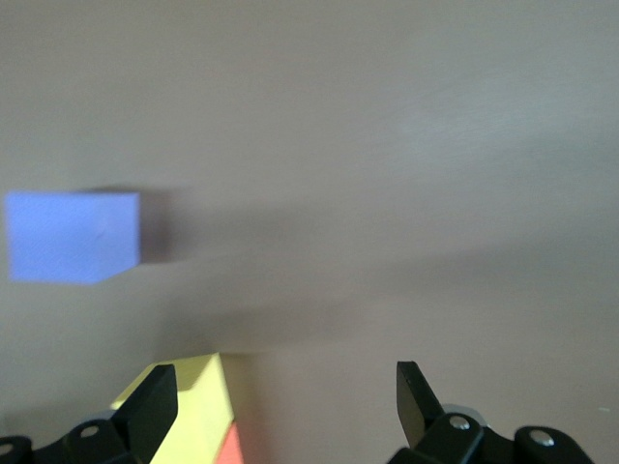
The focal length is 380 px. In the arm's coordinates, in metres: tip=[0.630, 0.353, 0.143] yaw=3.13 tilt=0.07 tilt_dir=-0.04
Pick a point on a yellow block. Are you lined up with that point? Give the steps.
Yellow block: pixel (196, 435)
Going straight down, the gripper lands at: (310, 286)
Offset right in the image ≈ -0.077 m
Offset up in the image ≈ -0.093 m
Image right, in the arm's axes = (cos(yaw), sin(yaw)) = (cos(3.13), sin(3.13)) = (-1.000, 0.012)
Image up, in the arm's axes = (-sin(yaw), cos(yaw)) = (-0.012, -1.000)
Move = offset right × image right + offset up × image up = -0.077 × (-1.000, 0.012) + (-0.093) × (-0.012, -1.000) = (0.078, 0.092) m
New position = tip + move = (0.630, 0.353) + (0.078, 0.092) = (0.708, 0.445) m
Length of the move = √(0.078² + 0.092²) = 0.121 m
Lined up (within 0.02 m)? 0.121 ≥ 0.02, so no
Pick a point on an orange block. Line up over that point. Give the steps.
Orange block: pixel (228, 449)
Going straight down, the gripper lands at: (310, 286)
Offset right in the image ≈ -0.068 m
Offset up in the image ≈ -0.136 m
Image right, in the arm's axes = (cos(yaw), sin(yaw)) = (cos(3.13), sin(3.13)) = (-1.000, 0.012)
Image up, in the arm's axes = (-sin(yaw), cos(yaw)) = (-0.012, -1.000)
Move = offset right × image right + offset up × image up = -0.068 × (-1.000, 0.012) + (-0.136) × (-0.012, -1.000) = (0.070, 0.135) m
New position = tip + move = (0.630, 0.353) + (0.070, 0.135) = (0.700, 0.488) m
Length of the move = √(0.070² + 0.135²) = 0.152 m
Lined up before moving (within 0.02 m)? 0.152 ≥ 0.02, so no
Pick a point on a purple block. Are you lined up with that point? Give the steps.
Purple block: pixel (68, 237)
Going straight down, the gripper lands at: (310, 286)
Offset right in the image ≈ -0.157 m
Offset up in the image ≈ 0.049 m
Image right, in the arm's axes = (cos(yaw), sin(yaw)) = (cos(3.13), sin(3.13)) = (-1.000, 0.012)
Image up, in the arm's axes = (-sin(yaw), cos(yaw)) = (-0.012, -1.000)
Move = offset right × image right + offset up × image up = -0.157 × (-1.000, 0.012) + 0.049 × (-0.012, -1.000) = (0.156, -0.051) m
New position = tip + move = (0.630, 0.353) + (0.156, -0.051) = (0.786, 0.302) m
Length of the move = √(0.156² + (-0.051)²) = 0.164 m
Lined up (within 0.02 m)? 0.164 ≥ 0.02, so no
